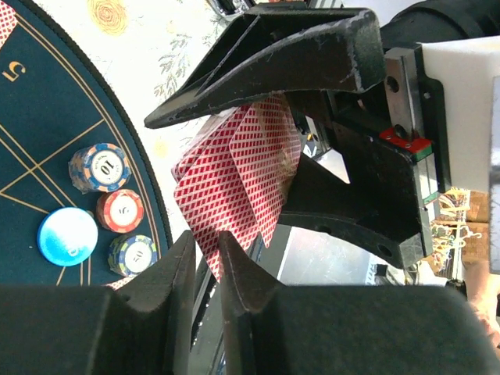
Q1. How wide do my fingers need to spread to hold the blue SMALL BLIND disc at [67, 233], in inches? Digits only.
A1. 1.9

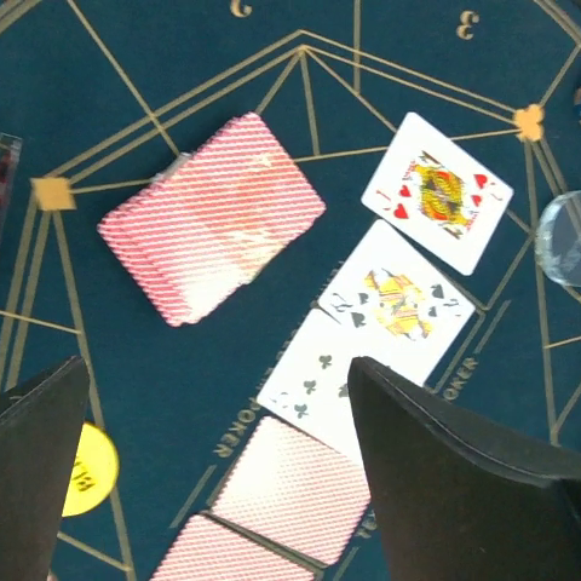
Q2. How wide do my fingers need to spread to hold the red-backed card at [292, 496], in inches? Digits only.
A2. 2.5

